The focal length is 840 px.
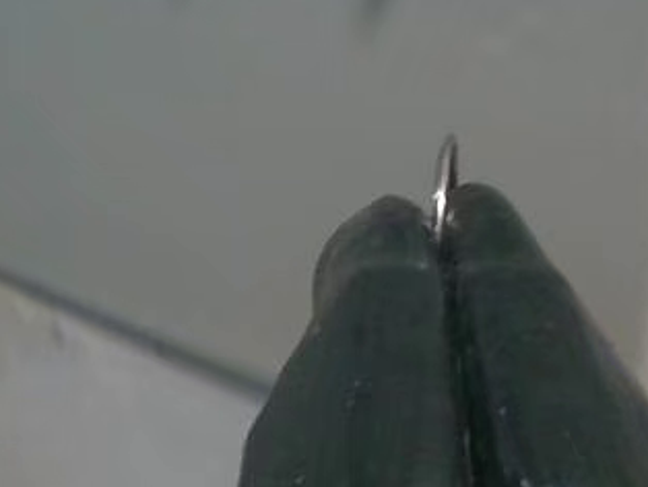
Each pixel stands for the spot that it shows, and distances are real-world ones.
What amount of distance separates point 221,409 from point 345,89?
0.376ft

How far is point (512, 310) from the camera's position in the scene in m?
0.069

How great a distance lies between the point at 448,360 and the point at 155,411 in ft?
0.771

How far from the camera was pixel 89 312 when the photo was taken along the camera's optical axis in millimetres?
295

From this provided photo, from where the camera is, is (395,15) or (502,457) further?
(395,15)

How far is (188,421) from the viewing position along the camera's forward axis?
0.280 m

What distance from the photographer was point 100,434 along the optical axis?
0.311 metres

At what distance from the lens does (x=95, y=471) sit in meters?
0.318

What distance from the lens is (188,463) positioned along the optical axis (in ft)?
0.936

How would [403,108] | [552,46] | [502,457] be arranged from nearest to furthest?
[502,457] < [552,46] < [403,108]

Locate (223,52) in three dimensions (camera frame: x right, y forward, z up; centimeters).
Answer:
(-2.7, 22.8, 5.2)

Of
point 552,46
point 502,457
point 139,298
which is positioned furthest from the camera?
point 139,298

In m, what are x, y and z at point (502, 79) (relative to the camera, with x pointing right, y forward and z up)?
(0.040, 0.184, 0.037)

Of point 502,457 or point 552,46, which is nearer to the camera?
point 502,457

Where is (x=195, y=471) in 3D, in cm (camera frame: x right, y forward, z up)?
(-4.2, 28.4, -7.5)

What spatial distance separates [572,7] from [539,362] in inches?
5.03

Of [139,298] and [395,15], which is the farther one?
[139,298]

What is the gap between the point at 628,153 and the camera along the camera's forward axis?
17.4 centimetres

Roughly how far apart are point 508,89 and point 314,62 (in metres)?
0.053

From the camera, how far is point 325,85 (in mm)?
211

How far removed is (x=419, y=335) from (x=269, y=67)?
0.536 feet

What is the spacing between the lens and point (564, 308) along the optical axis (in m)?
0.071

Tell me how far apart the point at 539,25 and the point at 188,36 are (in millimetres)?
103
